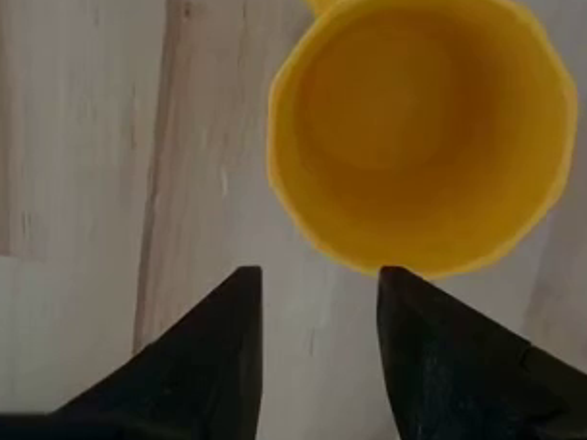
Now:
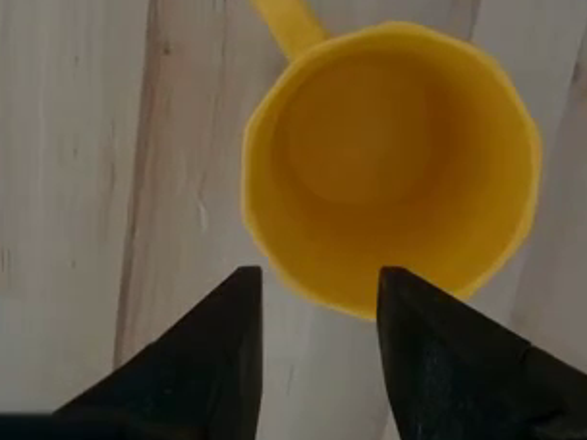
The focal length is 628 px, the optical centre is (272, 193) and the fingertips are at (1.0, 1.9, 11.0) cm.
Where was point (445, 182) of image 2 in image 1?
[473, 144]
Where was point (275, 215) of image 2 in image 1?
[300, 178]
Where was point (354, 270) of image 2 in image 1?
[380, 235]
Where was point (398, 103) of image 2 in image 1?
[425, 63]
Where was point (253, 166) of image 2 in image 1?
[278, 128]
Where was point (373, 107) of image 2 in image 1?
[400, 67]
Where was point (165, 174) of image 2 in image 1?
[186, 138]
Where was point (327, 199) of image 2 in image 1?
[351, 164]
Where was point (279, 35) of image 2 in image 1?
out of view
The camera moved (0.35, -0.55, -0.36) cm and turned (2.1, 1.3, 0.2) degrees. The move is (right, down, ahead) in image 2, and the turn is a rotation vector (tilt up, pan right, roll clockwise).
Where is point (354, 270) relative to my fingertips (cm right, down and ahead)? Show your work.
Match in image 1: (380, 235)
Lens distortion: small
With the camera's turn undone = (380, 235) rotated by (-2.1, -1.3, -0.2) degrees = (366, 258)
Parallax in x = 366 − 354 = 12 px
Pixels from centre = 366 − 272 = 94 px
Depth = (focal length × move right − pixels from centre × move ahead) ÷ parallax = (628 × 0.35 − 94 × (-0.36)) ÷ 12 = (219.8 − (-33.84)) ÷ 12 = 253.64 ÷ 12 = 21.1 cm
Right of the camera = (x − centre x) × depth ÷ focal length = (354 − 272) × 21.1 ÷ 628 = 2.8 cm
Down from the camera = (y − centre y) × depth ÷ focal length = (270 − 193) × 21.1 ÷ 628 = 2.6 cm
From the fingertips = (right, down, depth) − fingertips = (2.8, 2.6, 21.1) − (1.0, 1.9, 11.0) = (1.8, 0.7, 10.1) cm
Would closing now pinch that exact spot? no
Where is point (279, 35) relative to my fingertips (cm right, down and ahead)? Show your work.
Match in image 1: out of view, so can't triangulate
Estimated depth ≈ 19.2 cm
Right of the camera = (x − centre x) × depth ÷ focal length = (279 − 272) × 19.2 ÷ 628 = 0.2 cm
Down from the camera = (y − centre y) × depth ÷ focal length = (35 − 193) × 19.2 ÷ 628 = -4.8 cm
From the fingertips = (right, down, depth) − fingertips = (0.2, -4.8, 19.2) − (1.0, 1.9, 11.0) = (-0.8, -6.7, 8.2) cm
Would closing now pinch that exact spot? no
